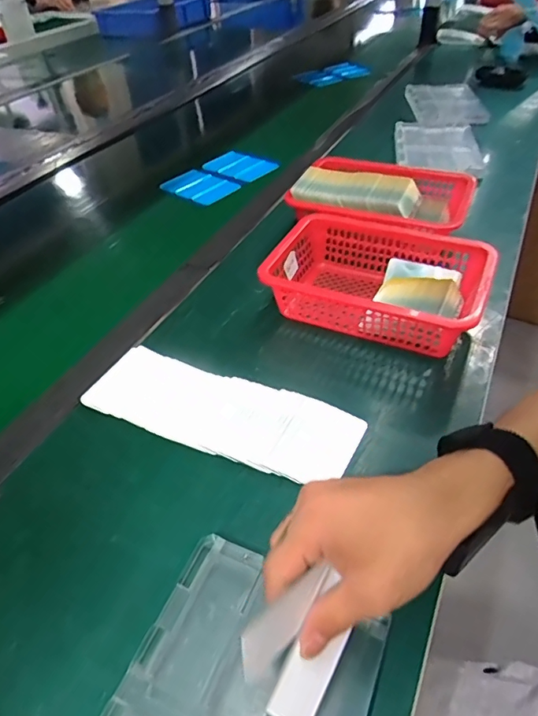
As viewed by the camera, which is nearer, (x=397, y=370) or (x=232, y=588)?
(x=232, y=588)

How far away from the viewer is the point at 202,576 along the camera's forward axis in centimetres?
33.2

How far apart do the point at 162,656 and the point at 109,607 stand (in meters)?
0.058

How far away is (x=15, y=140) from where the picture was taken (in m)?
1.325

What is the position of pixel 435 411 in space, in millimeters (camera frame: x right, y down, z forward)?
(151, 49, 445)

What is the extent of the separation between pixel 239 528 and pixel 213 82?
5.508 feet

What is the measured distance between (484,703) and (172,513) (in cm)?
33.6

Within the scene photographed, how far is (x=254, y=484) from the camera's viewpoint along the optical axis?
398 millimetres

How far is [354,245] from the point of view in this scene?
0.600 m

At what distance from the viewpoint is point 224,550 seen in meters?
0.342

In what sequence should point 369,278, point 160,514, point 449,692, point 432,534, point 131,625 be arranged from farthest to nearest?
1. point 369,278
2. point 449,692
3. point 160,514
4. point 131,625
5. point 432,534

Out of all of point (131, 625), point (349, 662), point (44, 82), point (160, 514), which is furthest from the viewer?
point (44, 82)

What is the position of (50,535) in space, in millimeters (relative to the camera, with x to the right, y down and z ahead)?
(-164, 133, 372)

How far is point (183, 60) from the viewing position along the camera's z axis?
6.760ft

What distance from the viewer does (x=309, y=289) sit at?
1.613 feet

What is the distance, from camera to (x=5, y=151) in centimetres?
133.4

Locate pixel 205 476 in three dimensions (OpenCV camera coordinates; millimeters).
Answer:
(-52, 97, 405)

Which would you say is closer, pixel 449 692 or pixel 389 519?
pixel 389 519

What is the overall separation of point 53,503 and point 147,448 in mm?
83

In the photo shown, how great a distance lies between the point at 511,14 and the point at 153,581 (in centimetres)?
208.6

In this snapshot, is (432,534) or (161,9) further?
(161,9)

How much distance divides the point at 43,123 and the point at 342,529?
2.705 m

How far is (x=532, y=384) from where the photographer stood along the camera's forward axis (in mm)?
1572
